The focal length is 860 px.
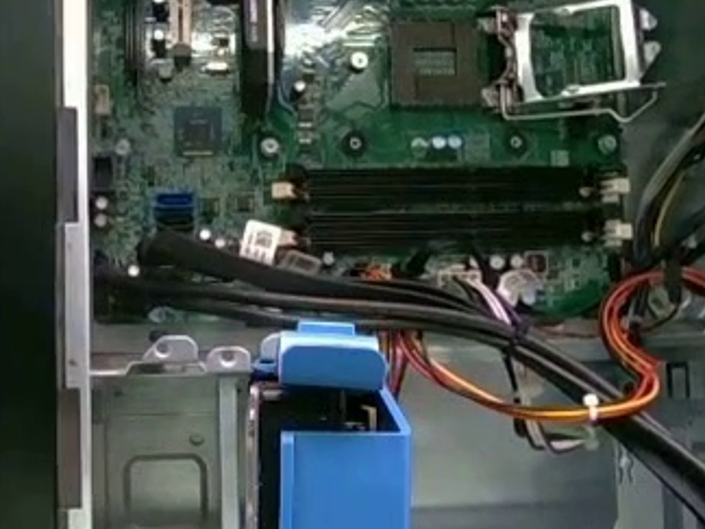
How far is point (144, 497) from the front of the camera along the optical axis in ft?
1.240

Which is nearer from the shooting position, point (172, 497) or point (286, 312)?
point (286, 312)

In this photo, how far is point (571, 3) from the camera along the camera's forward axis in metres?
0.409

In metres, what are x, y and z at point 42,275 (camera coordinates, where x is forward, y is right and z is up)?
(0.218, -0.081, -0.003)

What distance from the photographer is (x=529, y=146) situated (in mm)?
411

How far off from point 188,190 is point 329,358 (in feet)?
0.878

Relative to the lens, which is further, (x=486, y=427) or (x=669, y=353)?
(x=486, y=427)

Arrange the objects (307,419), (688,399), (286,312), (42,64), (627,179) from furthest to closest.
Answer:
(627,179) → (688,399) → (286,312) → (42,64) → (307,419)

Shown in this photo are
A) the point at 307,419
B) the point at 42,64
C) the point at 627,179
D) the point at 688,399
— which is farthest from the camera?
the point at 627,179

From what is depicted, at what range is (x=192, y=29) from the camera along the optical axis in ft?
1.272

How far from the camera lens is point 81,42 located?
0.236 m

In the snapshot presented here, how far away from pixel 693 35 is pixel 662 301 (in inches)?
4.37

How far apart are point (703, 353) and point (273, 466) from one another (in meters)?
0.267

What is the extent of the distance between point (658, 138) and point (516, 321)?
14.7 cm

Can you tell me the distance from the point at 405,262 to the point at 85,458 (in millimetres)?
196

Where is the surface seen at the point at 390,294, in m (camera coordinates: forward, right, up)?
(0.327, 0.014, -0.012)

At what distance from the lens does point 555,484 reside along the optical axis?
1.351 ft

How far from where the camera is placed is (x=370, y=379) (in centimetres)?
13.0

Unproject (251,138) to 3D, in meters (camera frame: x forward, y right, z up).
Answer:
(0.391, -0.047, 0.057)

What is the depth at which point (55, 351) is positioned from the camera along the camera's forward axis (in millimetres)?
216

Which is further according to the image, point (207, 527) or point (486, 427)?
point (486, 427)

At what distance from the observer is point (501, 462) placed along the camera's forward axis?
409 millimetres

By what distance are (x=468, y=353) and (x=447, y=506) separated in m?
0.072
